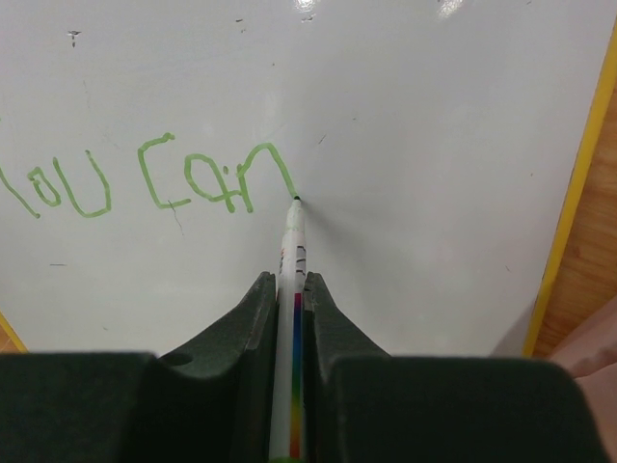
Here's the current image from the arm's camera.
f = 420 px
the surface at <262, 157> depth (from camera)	19.0 centimetres
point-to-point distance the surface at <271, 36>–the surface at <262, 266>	11.7 centimetres
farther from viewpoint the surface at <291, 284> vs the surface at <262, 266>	the surface at <262, 266>
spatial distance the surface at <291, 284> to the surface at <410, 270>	9.3 centimetres
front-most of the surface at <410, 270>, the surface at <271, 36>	the surface at <271, 36>
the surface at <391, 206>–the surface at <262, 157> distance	6.4 centimetres
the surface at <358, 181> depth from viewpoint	19.0 centimetres
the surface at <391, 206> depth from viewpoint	19.5 centimetres
